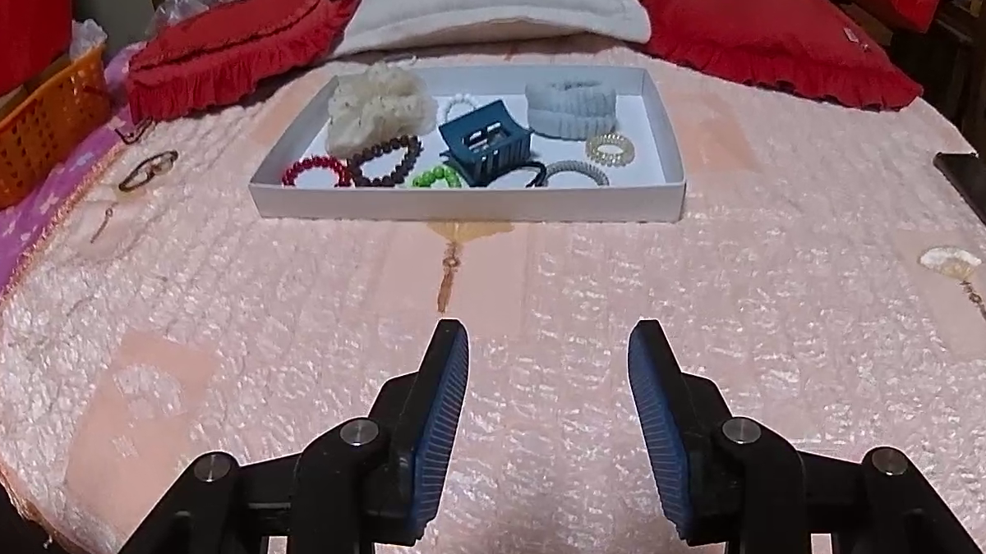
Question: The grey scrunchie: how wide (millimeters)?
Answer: Probably around 52mm.

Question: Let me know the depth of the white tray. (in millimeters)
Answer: Maybe 340mm.

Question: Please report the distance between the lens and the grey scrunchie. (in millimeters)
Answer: Its depth is about 425mm.

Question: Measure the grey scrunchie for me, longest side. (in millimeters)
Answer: 76mm, roughly.

